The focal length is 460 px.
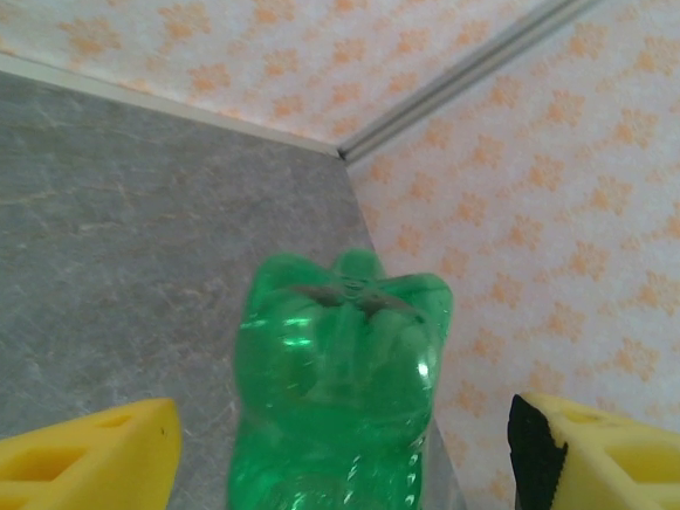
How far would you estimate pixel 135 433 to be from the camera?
77 millimetres

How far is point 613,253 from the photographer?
2.047ft

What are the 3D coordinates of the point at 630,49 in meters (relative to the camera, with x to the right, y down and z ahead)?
(0.388, -0.274, 0.607)

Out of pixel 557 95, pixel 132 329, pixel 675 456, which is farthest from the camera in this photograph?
pixel 557 95

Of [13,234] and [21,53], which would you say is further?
[21,53]

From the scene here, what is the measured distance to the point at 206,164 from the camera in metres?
0.557

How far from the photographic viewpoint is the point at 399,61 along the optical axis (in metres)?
0.671

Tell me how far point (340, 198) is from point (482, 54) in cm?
31.3

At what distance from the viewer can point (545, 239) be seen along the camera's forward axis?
0.675 m

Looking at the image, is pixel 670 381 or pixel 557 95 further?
pixel 557 95

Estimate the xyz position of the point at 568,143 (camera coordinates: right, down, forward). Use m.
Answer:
(0.327, -0.160, 0.655)

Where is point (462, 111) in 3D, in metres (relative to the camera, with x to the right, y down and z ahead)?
(0.200, -0.234, 0.746)

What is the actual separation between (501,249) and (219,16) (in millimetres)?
508

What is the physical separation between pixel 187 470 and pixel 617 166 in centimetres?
63.2

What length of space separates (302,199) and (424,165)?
24.2cm

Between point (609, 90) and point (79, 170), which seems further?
point (609, 90)

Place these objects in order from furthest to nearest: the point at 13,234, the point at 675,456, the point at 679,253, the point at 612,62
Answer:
1. the point at 612,62
2. the point at 679,253
3. the point at 13,234
4. the point at 675,456

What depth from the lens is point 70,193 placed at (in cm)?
41.2

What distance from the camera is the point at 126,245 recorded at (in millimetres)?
434

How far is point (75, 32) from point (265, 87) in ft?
0.790

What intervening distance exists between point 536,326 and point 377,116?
432mm

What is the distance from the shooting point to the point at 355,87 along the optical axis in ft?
2.286

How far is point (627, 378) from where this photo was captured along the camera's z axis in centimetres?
61.7
